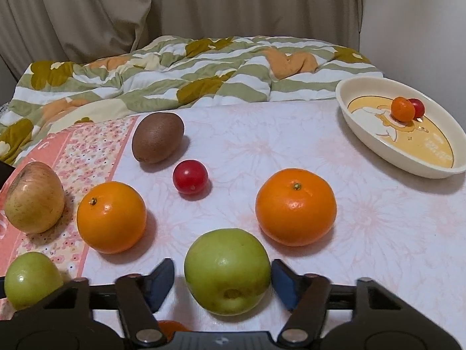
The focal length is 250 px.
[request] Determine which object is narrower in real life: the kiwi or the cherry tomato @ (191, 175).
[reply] The cherry tomato.
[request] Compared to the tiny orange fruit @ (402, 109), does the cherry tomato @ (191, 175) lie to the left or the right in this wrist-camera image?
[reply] Left.
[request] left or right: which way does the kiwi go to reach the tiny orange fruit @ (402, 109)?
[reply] Right.
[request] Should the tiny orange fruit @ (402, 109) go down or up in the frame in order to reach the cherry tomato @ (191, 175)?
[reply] Down.
